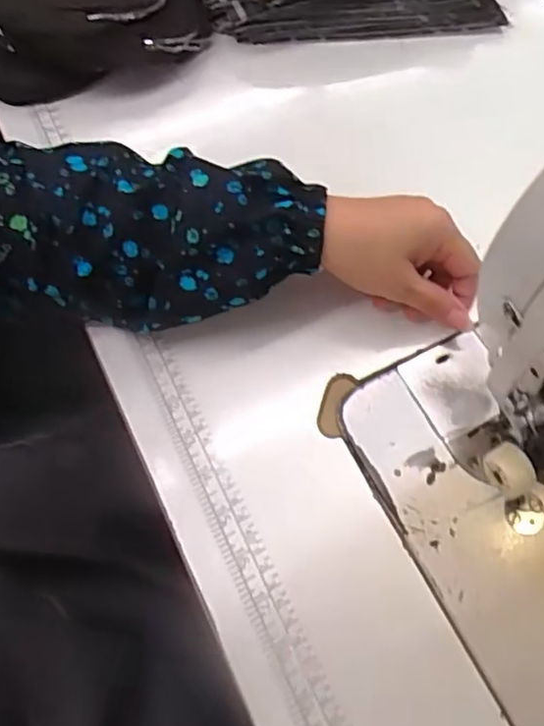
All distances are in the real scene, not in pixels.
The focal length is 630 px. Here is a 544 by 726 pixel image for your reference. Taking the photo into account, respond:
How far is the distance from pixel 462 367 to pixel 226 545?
0.613 feet

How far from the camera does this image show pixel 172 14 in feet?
1.60

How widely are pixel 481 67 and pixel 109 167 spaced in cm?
39.4

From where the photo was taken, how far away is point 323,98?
1.778 feet

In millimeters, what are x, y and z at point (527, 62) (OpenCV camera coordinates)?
(249, -293, 568)

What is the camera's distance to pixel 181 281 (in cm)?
38.3

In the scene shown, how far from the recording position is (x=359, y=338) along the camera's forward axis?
0.43 meters

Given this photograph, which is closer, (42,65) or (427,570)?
(427,570)

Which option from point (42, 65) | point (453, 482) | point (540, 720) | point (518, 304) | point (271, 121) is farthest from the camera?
point (271, 121)

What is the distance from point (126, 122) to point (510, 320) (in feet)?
1.26

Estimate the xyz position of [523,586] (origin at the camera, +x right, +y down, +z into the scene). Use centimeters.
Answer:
(14.2, 12.5, 35.5)

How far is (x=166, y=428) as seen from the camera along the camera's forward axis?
395 mm

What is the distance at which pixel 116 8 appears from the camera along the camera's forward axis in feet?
1.55

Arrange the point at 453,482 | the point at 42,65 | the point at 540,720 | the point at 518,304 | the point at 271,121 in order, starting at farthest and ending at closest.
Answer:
the point at 271,121
the point at 42,65
the point at 453,482
the point at 540,720
the point at 518,304

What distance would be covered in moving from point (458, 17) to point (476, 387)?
370 millimetres

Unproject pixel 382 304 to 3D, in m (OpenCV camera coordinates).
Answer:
(0.077, -0.041, 0.428)

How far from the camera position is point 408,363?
415 mm

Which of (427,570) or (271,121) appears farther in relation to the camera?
(271,121)

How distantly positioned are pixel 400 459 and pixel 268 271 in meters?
0.14

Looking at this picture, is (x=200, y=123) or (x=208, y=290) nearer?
(x=208, y=290)

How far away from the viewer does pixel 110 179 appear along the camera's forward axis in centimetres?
37.8

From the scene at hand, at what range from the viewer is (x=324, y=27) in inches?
21.09

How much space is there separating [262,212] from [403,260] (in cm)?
9.4
